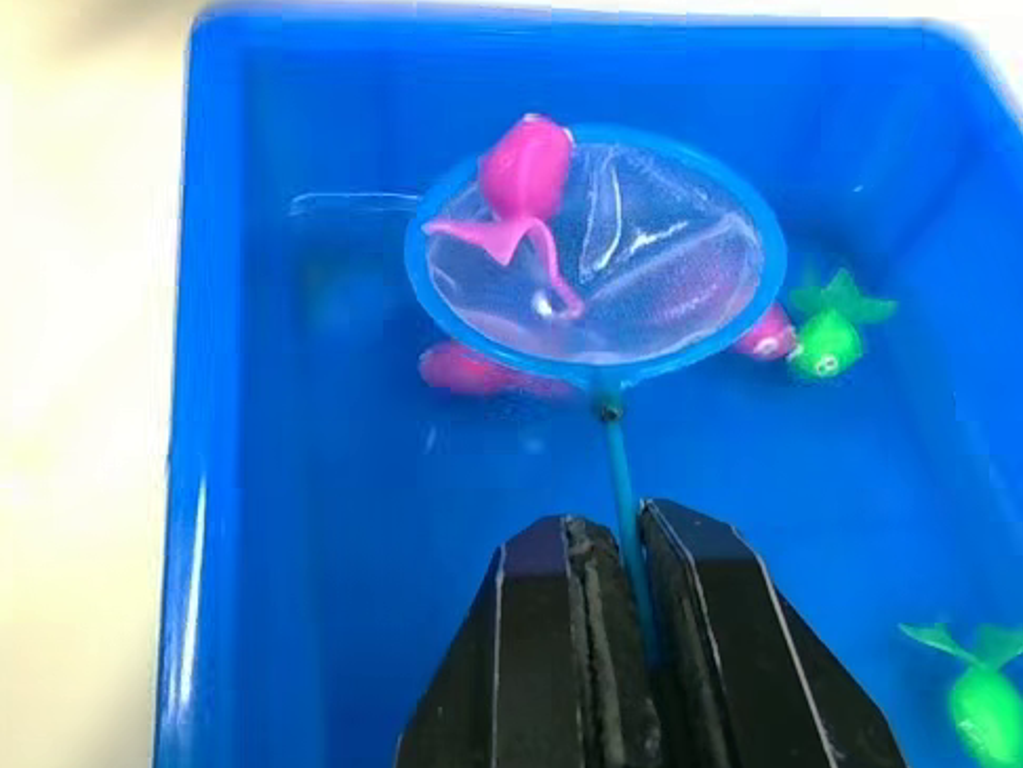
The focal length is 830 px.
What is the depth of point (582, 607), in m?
0.073
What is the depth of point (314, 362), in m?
0.199
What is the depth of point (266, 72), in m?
0.182
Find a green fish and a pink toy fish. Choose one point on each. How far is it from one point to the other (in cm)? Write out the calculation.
Green fish: at (988, 712), depth ≈ 17.0 cm
Pink toy fish: at (520, 175), depth ≈ 16.3 cm
Difference across the image ≈ 14.7 cm
Depth difference = 17.0 - 16.3 = 0.7 cm
Straight-line distance = sqrt(difference across the image^2 + depth difference^2) = sqrt(14.7^2 + 0.7^2) = 14.7 cm
